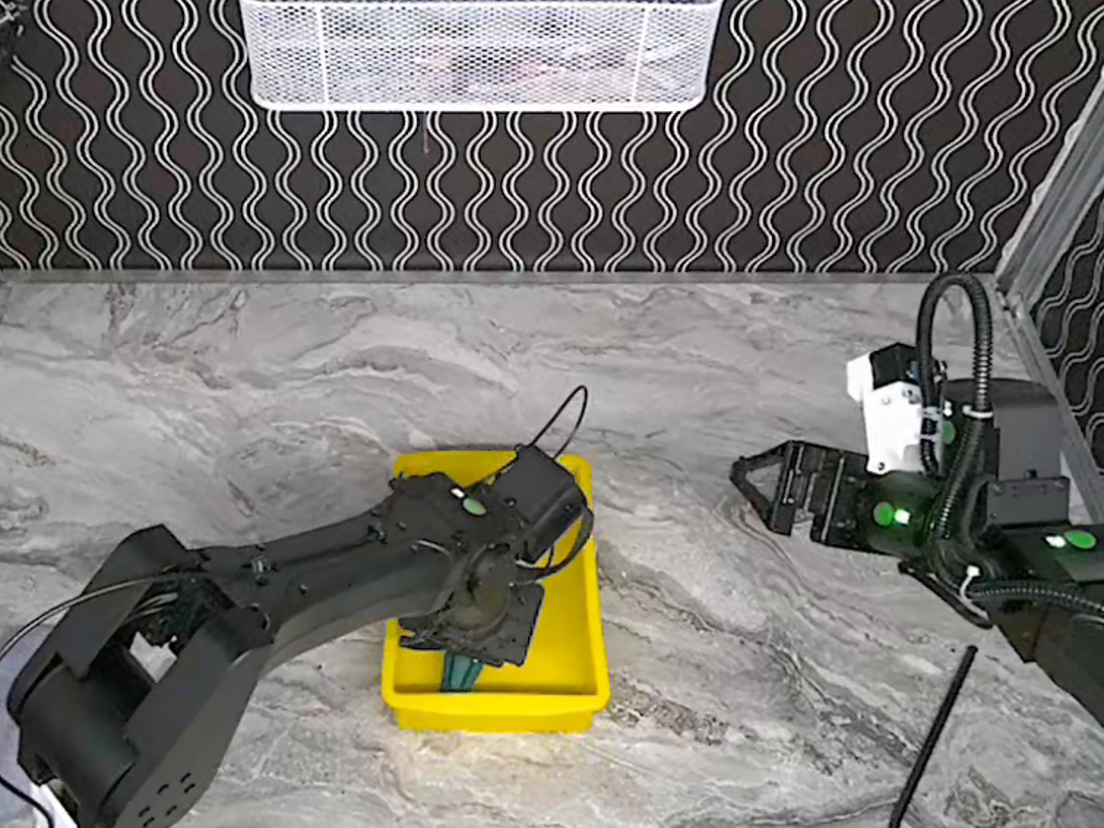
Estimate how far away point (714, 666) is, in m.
0.943
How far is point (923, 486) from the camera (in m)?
0.713
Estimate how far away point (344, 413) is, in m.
1.113
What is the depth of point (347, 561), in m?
0.592
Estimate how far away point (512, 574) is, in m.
0.714
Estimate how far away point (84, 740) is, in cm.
50.6
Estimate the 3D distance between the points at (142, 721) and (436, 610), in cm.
21.2
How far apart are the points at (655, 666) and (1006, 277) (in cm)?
67.3
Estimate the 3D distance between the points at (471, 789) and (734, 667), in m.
0.251
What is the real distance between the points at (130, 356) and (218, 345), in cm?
9.3
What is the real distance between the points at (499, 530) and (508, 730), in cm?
29.2
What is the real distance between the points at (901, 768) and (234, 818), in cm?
53.8
